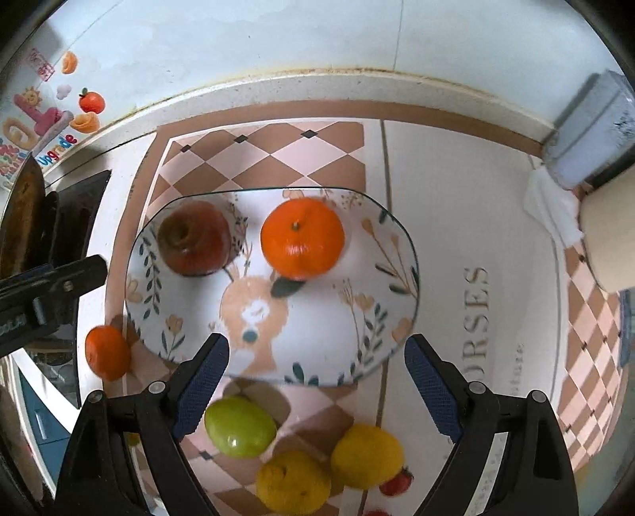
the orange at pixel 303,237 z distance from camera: 0.162 metres
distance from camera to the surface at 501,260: 0.197 metres
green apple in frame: true
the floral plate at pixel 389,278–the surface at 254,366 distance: 0.128 metres
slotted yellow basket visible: false
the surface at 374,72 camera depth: 0.210 metres
